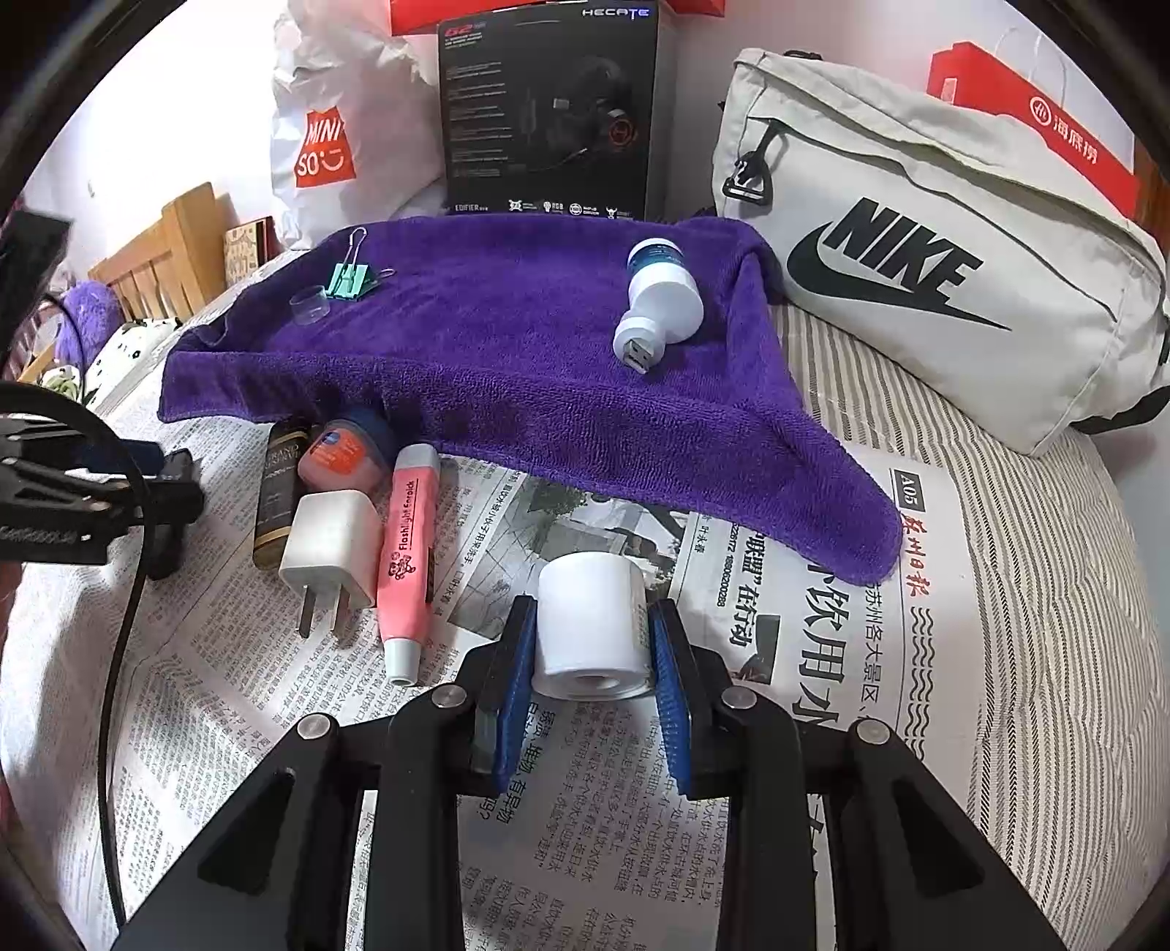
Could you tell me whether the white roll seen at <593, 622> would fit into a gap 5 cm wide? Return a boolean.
True
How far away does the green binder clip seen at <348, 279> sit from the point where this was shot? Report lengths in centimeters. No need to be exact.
~26 cm
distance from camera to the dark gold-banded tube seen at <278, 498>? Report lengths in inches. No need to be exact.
~6 in
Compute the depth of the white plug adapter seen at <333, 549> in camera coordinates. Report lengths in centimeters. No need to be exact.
~11 cm
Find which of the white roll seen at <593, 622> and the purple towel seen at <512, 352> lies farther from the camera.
The purple towel
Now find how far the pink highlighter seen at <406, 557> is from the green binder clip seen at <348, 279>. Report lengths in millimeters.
~250 mm
